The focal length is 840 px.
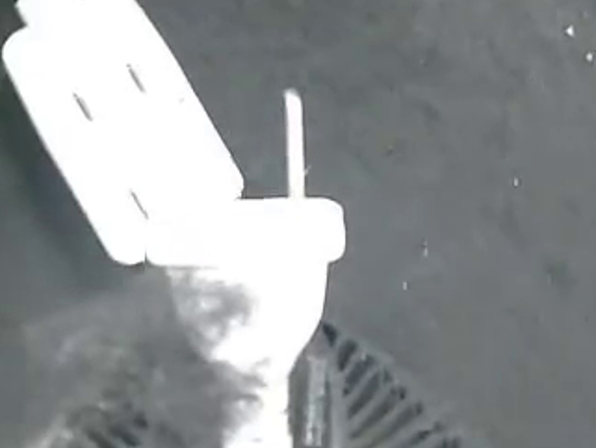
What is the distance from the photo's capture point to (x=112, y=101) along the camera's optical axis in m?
0.17

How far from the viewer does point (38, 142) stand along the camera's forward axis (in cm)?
18.0

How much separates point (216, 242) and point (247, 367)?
0.02m

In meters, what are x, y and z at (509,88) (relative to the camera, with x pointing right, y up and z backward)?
(0.053, 0.034, -0.211)

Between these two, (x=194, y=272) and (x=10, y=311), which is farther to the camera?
(x=10, y=311)

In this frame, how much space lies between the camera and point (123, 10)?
16.9 cm

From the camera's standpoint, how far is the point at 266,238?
0.12m

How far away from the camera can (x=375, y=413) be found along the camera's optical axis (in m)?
0.10

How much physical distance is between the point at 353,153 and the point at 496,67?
0.04 meters

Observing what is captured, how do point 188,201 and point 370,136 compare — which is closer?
point 188,201

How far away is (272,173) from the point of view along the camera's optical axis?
194 millimetres

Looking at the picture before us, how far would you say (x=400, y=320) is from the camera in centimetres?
20.2

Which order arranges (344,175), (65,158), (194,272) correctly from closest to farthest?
(194,272), (65,158), (344,175)

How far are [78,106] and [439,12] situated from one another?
91 millimetres

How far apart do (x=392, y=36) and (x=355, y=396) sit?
0.384 feet

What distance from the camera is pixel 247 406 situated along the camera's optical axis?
119 mm

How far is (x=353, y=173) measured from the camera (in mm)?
199

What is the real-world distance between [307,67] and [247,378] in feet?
0.32

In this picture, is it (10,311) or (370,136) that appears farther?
(370,136)

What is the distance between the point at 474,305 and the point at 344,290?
0.03 meters

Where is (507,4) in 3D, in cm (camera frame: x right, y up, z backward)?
(5.2, 5.5, -21.1)

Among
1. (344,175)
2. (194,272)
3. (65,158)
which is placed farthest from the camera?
(344,175)

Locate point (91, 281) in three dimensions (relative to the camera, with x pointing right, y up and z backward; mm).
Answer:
(-44, -12, -182)
